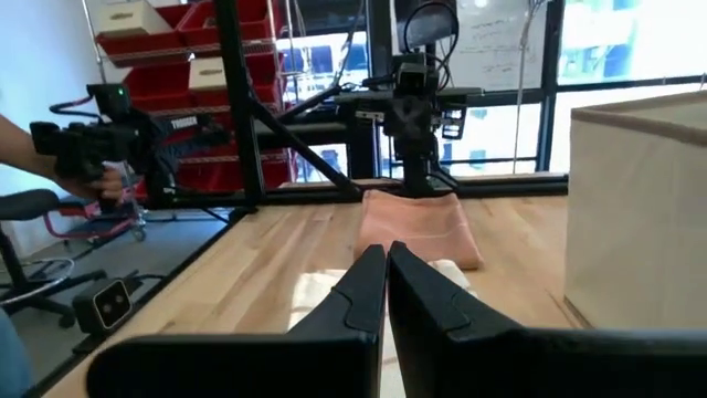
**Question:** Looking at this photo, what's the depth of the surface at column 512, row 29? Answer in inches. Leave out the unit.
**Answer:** 113.3

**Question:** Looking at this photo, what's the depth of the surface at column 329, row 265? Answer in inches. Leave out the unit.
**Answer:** 20.1

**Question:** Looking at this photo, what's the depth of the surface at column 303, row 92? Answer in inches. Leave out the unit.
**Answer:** 117.4

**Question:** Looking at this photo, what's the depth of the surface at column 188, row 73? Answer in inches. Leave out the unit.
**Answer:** 105.6

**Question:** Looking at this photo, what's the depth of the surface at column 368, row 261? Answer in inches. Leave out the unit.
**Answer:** 3.5

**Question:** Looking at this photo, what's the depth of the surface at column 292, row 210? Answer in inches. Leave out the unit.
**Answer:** 29.9

